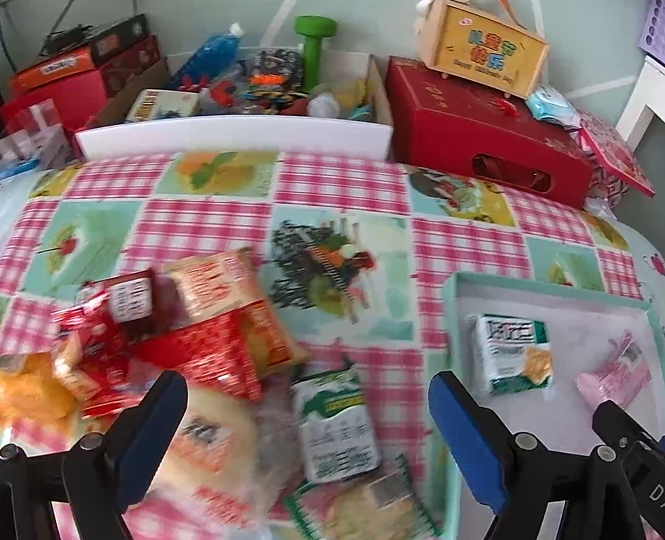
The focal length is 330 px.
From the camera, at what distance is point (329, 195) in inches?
11.66

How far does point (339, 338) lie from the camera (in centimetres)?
22.6

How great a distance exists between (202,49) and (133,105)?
15.4 centimetres

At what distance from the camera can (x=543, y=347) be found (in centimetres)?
19.9

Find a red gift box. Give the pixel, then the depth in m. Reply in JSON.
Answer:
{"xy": [482, 140], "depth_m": 0.383}

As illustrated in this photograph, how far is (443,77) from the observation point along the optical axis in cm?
46.1

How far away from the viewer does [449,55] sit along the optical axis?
1.379 feet

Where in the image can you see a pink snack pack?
(616, 380)

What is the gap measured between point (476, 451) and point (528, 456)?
0.02 m

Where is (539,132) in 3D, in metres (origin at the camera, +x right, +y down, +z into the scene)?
(0.331, -0.220, 0.403)

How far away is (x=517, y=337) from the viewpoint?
8.10 inches

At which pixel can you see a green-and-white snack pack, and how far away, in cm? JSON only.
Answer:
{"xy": [513, 354], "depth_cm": 19.7}

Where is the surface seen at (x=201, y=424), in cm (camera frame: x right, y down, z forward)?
(-5.5, 6.6, 11.9)

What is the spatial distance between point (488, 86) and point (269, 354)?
0.59 metres

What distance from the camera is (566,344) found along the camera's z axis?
9.14 inches

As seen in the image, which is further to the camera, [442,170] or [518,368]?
[442,170]

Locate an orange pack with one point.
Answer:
[22, 391]

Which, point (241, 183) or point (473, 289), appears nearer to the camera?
point (473, 289)

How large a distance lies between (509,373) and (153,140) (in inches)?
16.86

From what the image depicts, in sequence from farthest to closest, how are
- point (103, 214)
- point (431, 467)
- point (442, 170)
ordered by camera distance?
1. point (442, 170)
2. point (103, 214)
3. point (431, 467)

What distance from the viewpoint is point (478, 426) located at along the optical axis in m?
0.08

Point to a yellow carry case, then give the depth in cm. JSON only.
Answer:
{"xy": [482, 48], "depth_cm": 40.0}

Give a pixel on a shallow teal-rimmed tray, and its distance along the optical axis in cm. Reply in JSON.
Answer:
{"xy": [448, 346], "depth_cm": 21.9}
